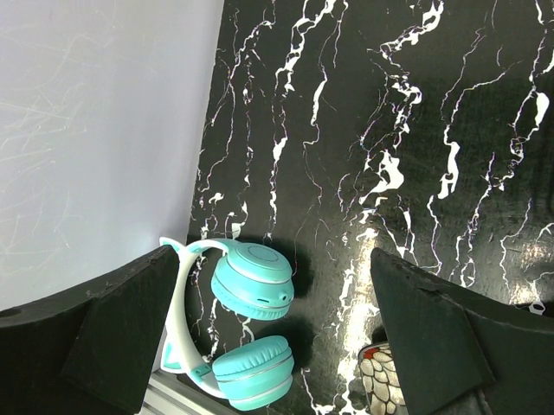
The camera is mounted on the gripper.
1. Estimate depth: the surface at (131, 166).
Close to 0.379 m.
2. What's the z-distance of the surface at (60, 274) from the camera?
It's about 0.334 m away.
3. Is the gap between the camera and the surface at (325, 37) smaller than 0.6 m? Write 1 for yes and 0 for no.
1
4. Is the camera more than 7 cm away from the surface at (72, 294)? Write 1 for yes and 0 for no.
1
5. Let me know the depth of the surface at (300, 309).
Roughly 0.375 m from the viewpoint.
